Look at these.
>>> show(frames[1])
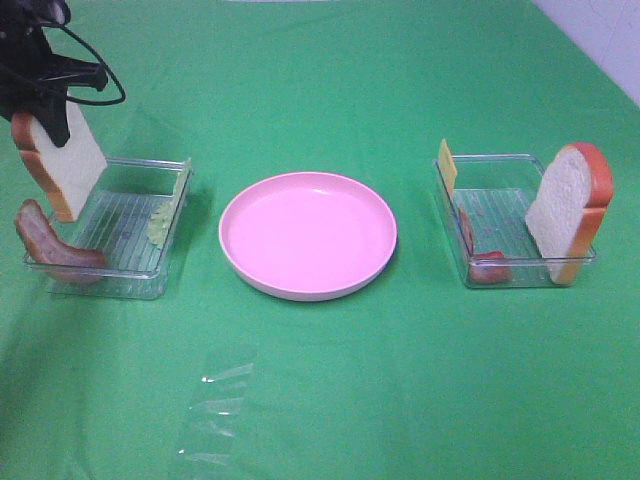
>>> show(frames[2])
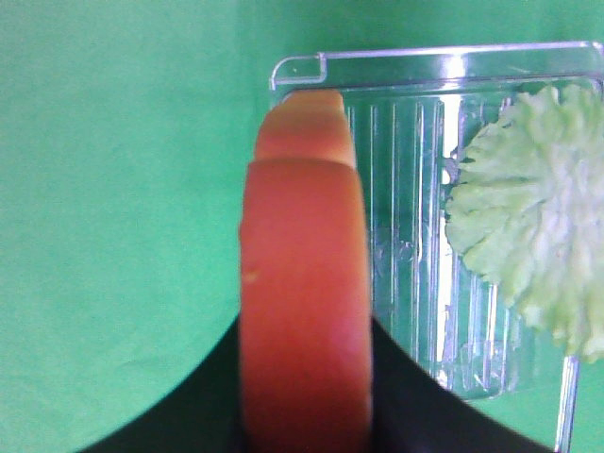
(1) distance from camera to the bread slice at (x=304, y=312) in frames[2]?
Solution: 63 mm, roughly.
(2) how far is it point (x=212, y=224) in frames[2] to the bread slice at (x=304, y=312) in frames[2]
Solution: 189 mm
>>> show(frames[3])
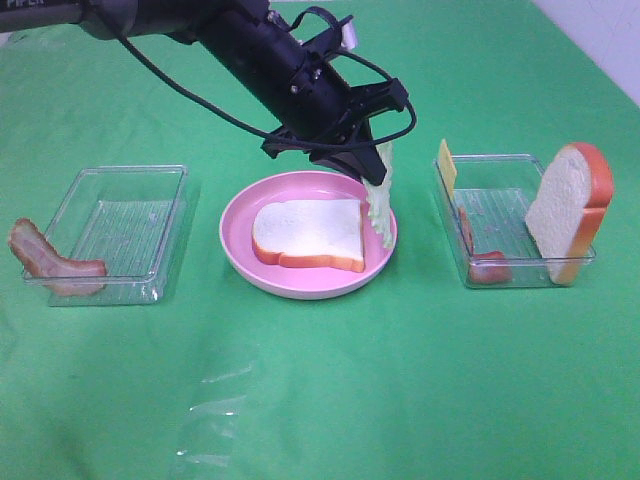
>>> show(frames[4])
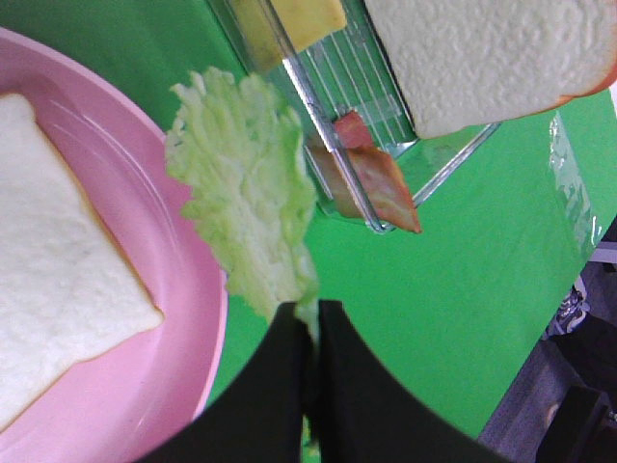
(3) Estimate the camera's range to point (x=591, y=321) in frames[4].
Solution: The depth is 1796 mm.
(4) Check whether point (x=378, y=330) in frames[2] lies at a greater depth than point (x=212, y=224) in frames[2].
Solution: No.
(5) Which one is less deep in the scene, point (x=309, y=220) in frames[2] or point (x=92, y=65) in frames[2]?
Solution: I'd say point (x=309, y=220) in frames[2].
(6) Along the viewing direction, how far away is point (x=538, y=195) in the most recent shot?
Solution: It's roughly 432 mm from the lens.
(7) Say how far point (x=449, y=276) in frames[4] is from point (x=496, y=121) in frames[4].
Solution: Roughly 129 mm.
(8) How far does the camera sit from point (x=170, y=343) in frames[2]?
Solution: The depth is 262 mm.
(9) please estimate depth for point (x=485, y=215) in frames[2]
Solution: Close to 241 mm.
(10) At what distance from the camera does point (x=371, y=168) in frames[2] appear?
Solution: Looks like 238 mm.
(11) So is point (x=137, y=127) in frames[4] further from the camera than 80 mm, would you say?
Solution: Yes.
